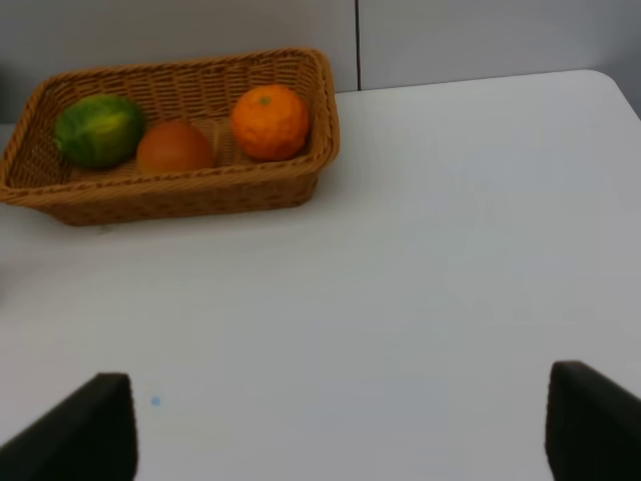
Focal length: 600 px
**Checking: how far is the green fruit located at (97, 128) from my camera right now? Use cm. Answer in JSON.**
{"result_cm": 56.9}

**The green fruit located at (97, 128) is how far from point (298, 67)? Use cm. Answer in JSON.**
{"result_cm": 21.9}

**Of point (186, 361) and point (139, 42), which lies nearer to the camera? Answer in JSON.**
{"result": "point (186, 361)"}

**dist the orange-tan basket located at (180, 194) to point (186, 361)? Use cm. Answer in JSON.**
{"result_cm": 15.0}

**Which is closer to the camera if you compare the orange-tan basket located at (180, 194) and point (123, 37)? Answer in JSON.**
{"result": "orange-tan basket located at (180, 194)"}

